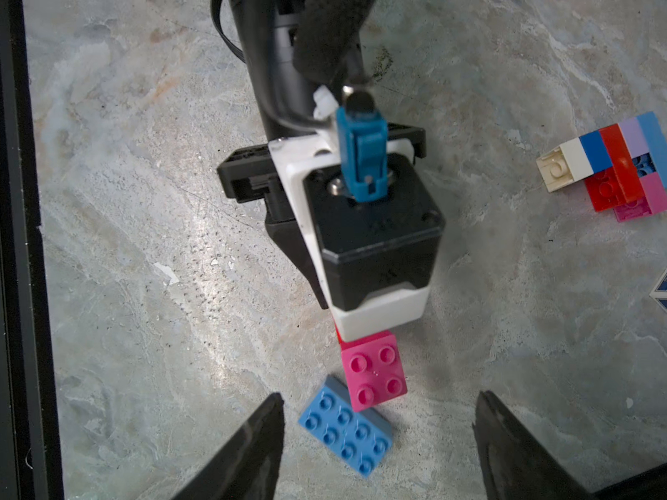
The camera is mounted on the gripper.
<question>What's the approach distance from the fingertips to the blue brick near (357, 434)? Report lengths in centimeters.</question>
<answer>6.7</answer>
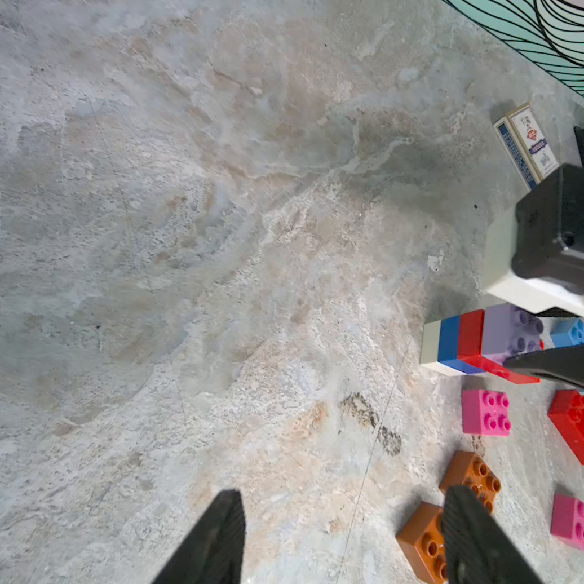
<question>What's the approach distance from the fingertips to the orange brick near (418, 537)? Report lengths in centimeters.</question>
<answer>8.7</answer>
